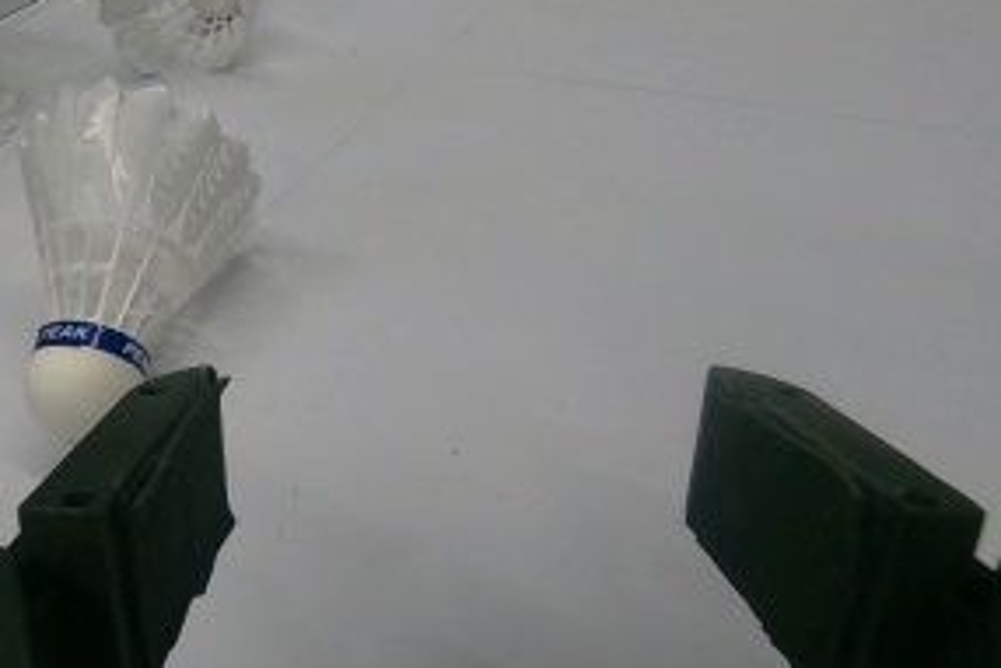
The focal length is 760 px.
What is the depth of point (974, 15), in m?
0.284
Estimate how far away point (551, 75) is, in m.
0.284
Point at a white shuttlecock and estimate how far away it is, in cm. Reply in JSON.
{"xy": [145, 183], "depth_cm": 17.7}
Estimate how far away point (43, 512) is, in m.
0.067
